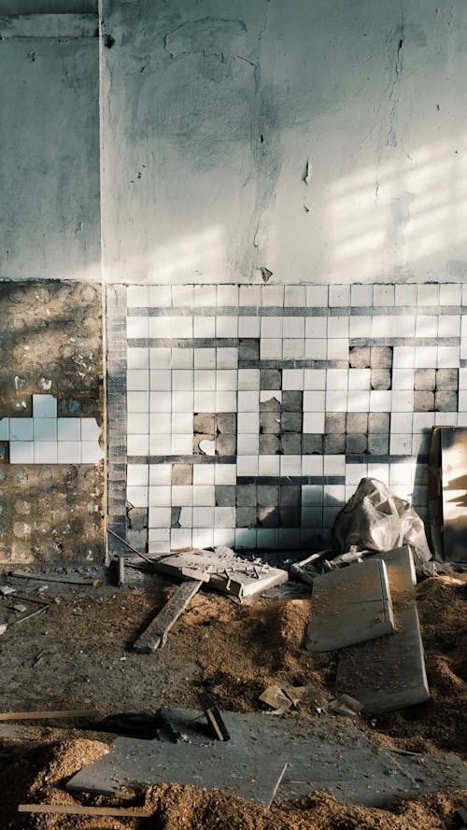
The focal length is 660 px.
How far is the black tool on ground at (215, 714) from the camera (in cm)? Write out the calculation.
Edges: (203, 692), (223, 742)
Actual size ≈ 23.1 cm
Size in the image = √((223 − 203)² + (742 − 692)²) = 54 px
Distance from the camera = focal length × actual size ÷ size in the image = 660 × 23.1 ÷ 54 = 282.3 cm
